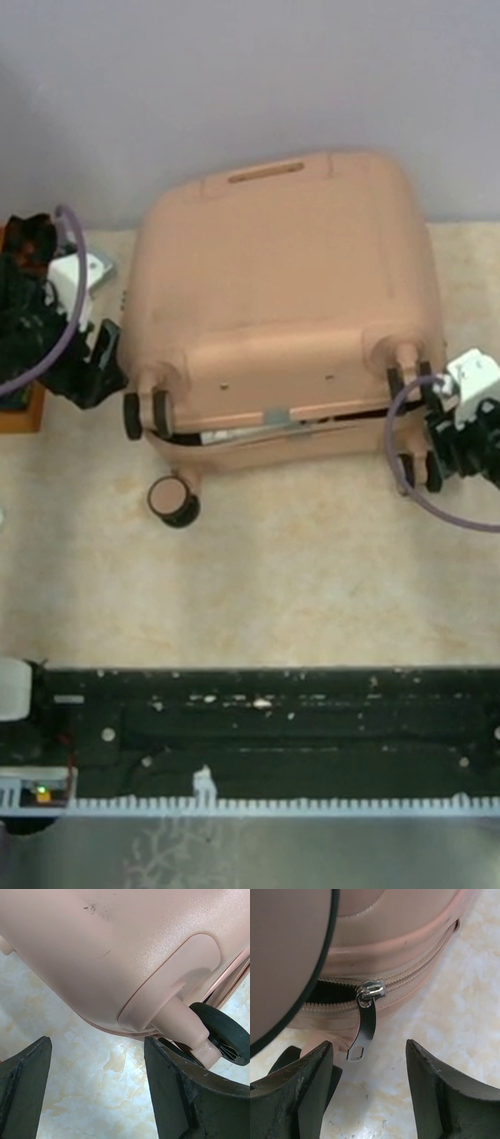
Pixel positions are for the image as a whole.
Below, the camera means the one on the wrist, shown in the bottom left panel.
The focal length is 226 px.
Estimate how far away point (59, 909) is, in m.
0.132
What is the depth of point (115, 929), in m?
0.129
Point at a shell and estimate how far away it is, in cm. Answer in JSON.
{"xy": [122, 946], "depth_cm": 12.8}
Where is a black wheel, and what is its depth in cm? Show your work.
Position in the image: (226, 1032)
Edges: (201, 1003), (249, 1062)
Size in pixels = sqrt((249 - 201)^2 + (1062 - 1003)^2) = 76 px
Real size ≈ 4.9 cm
Depth = focal length * real size / size in pixels = 226 * 4.9 / 76 = 14.6 cm
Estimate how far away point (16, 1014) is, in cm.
33.9
